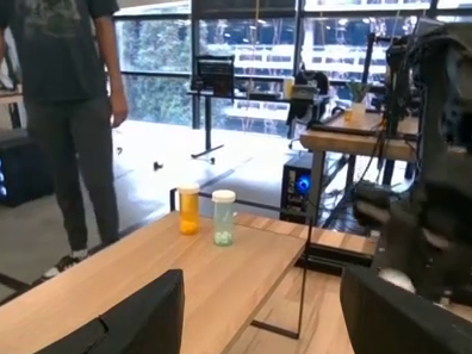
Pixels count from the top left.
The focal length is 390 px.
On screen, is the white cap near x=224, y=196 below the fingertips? no
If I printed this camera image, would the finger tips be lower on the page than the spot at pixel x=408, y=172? yes
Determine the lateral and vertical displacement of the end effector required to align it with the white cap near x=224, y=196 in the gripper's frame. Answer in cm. left: 1.4, then down: 7.0
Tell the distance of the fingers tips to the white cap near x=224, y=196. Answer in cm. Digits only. 33.1
